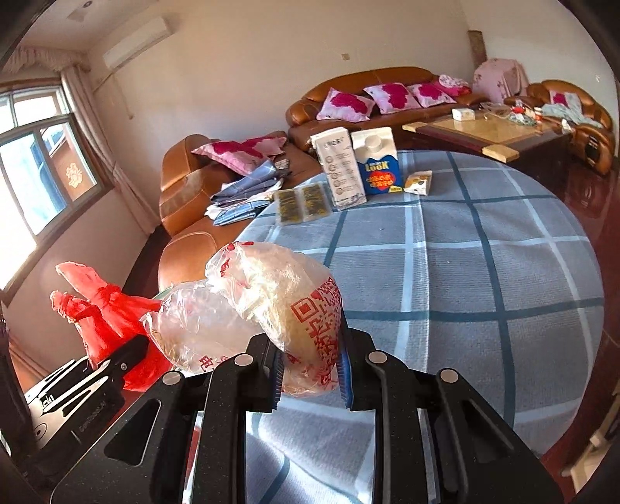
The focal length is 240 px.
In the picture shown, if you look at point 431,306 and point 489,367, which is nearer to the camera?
point 489,367

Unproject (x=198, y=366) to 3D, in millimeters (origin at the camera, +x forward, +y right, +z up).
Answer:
(108, -57, -59)

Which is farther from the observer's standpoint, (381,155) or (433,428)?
(381,155)

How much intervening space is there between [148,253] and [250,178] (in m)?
1.749

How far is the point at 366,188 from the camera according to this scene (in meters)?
0.401

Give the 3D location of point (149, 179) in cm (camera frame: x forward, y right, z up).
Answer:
(226.4, -184.2, 88.3)

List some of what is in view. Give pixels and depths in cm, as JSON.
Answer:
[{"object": "small box", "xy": [418, 183], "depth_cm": 34.7}]

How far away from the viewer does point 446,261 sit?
244 millimetres

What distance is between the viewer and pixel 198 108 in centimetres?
206.0

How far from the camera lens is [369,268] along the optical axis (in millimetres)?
281

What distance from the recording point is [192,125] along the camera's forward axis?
214.4 centimetres

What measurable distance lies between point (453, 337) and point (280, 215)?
342mm

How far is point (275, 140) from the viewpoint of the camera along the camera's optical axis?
6.358 feet

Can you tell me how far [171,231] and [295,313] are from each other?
4.539 ft

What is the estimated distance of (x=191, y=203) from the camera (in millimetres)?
1199

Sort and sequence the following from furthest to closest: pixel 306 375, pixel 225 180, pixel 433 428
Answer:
1. pixel 225 180
2. pixel 306 375
3. pixel 433 428

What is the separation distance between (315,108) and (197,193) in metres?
1.582

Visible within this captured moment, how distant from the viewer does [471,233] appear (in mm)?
259
